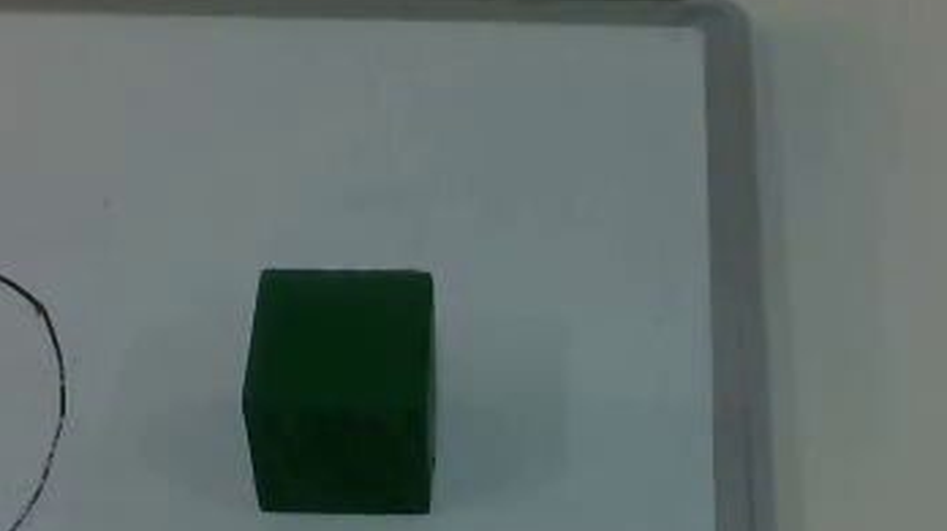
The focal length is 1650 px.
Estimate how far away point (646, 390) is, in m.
0.50
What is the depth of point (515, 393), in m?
0.50
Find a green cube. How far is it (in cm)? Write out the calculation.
Pixel: (344, 339)
Endpoints: (338, 270), (338, 513)
Span in the image = 513 - 270 = 243 px
Physical span ≈ 6.8 cm
Depth = focal length · physical span / span in the image = 1650 · 6.8 / 243 = 46.2 cm
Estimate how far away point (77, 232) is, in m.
0.55
